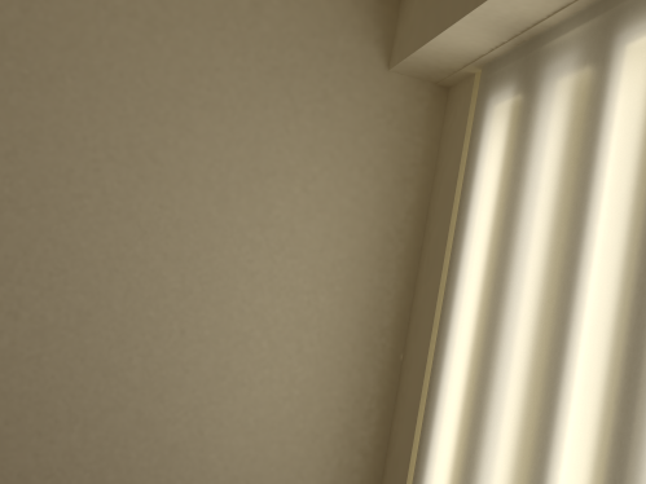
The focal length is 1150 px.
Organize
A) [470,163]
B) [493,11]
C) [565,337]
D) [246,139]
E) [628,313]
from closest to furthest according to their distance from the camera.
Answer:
1. [628,313]
2. [565,337]
3. [493,11]
4. [470,163]
5. [246,139]

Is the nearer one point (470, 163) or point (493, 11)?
point (493, 11)

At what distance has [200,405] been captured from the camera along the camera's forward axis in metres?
4.96

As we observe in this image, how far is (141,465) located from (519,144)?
207 centimetres

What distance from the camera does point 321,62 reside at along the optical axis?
5.19 metres

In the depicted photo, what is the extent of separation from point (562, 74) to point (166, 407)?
218cm

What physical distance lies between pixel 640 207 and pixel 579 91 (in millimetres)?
716

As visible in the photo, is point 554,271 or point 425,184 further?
point 425,184

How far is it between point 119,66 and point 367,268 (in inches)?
53.8

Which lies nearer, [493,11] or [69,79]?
[493,11]

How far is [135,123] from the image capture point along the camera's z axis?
498 cm

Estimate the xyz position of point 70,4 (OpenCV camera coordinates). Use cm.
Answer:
(-104, -99, 495)

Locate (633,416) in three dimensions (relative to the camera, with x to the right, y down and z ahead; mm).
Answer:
(840, 473, 3037)

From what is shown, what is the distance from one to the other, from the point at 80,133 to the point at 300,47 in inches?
40.3

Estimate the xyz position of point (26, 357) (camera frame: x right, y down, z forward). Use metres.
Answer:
(-1.19, 0.47, 4.81)

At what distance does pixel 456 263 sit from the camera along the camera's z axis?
4.68m

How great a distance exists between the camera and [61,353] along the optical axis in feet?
15.9

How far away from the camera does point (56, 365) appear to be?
4836 millimetres

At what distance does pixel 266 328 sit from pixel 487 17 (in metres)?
1.69

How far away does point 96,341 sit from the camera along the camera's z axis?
16.0ft

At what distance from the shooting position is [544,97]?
411 cm

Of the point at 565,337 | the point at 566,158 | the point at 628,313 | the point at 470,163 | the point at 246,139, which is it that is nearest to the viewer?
the point at 628,313

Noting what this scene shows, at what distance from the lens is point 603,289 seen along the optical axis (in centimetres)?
336
